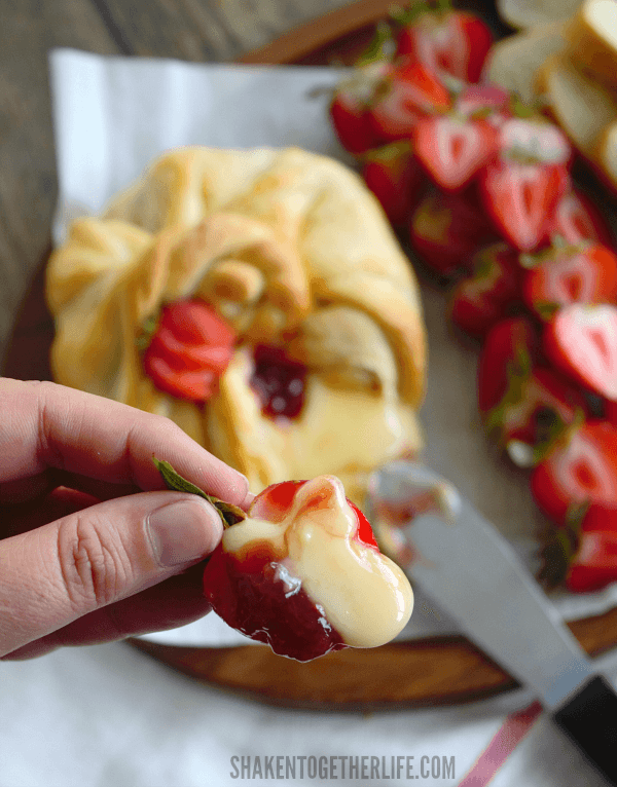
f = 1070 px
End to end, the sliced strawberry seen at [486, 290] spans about 3.5 cm.
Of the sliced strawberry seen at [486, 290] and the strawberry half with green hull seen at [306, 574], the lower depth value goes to the strawberry half with green hull.
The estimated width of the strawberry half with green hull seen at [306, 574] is 3.7 cm.
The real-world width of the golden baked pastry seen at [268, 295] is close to 12.5 cm.
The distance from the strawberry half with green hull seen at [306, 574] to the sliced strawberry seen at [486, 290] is 19.5 cm.
